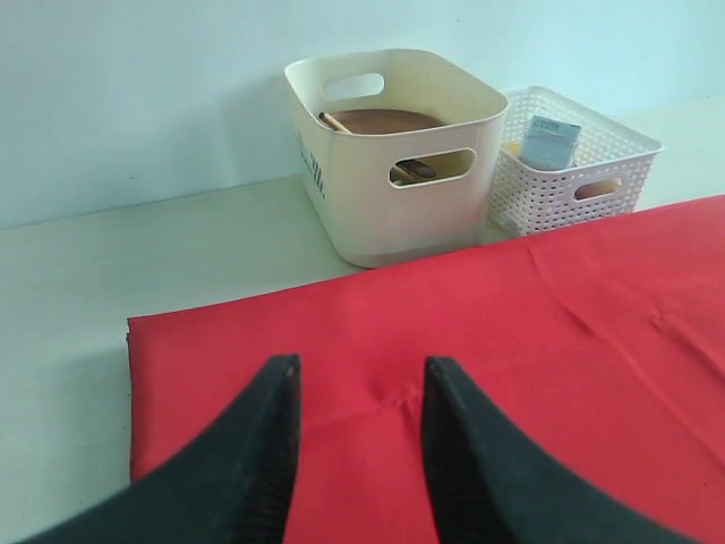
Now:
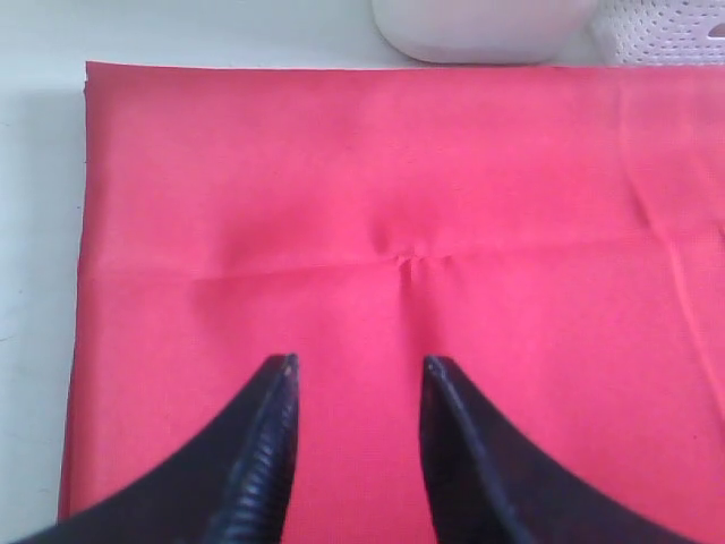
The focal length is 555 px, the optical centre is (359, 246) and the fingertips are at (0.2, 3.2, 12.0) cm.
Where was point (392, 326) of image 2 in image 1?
[400, 454]
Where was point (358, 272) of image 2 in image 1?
[365, 420]
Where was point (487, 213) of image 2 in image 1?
[459, 353]
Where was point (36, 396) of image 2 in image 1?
out of view
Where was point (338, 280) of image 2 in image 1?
[349, 430]
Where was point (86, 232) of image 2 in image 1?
[134, 438]
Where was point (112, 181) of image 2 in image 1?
[152, 399]
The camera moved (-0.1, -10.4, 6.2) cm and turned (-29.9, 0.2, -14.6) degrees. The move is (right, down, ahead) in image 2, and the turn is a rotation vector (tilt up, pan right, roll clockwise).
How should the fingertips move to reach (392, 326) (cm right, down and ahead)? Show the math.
In image 1: (400, 454)
Lens distortion: small
Corrected for the turn = (400, 454) rotated by (29.9, -0.2, 14.6) degrees = (381, 161)
Shift in y = 161 - 326 = -165 px
Pixels from centre = 161 - 246 = -85 px
Depth = (focal length * move down - pixels from centre * move ahead) / shift = (555 * (-10.4) - (-85) * 6.2) / (-165) = (-5772 - (-527)) / (-165) = -5245 / (-165) = 31.8 cm
Right of the camera = (x - centre x) * depth / focal length = (392 - 359) * 31.8 / 555 = 1.9 cm
Down from the camera = (y - centre y) * depth / focal length = (326 - 246) * 31.8 / 555 = 4.6 cm
From the fingertips = (right, down, depth) - fingertips = (1.9, 4.6, 31.8) - (0.2, 3.2, 12.0) = (1.7, 1.4, 19.8) cm
Between the fingers? no
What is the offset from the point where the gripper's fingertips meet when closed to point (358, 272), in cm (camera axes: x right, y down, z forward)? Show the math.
In image 1: (365, 420)
Lens distortion: small
Corrected for the turn = (365, 420) rotated by (29.9, -0.2, 14.6) degrees = (357, 122)
Shift in y = 122 - 272 = -150 px
Pixels from centre = 122 - 246 = -124 px
Depth = (focal length * move down - pixels from centre * move ahead) / shift = (555 * (-10.4) - (-124) * 6.2) / (-150) = (-5772 - (-768.8)) / (-150) = -5003.2 / (-150) = 33.4 cm
Right of the camera = (x - centre x) * depth / focal length = (358 - 359) * 33.4 / 555 = -0.1 cm
Down from the camera = (y - centre y) * depth / focal length = (272 - 246) * 33.4 / 555 = 1.6 cm
From the fingertips = (right, down, depth) - fingertips = (-0.1, 1.6, 33.4) - (0.2, 3.2, 12.0) = (-0.3, -1.6, 21.4) cm
Between the fingers? no
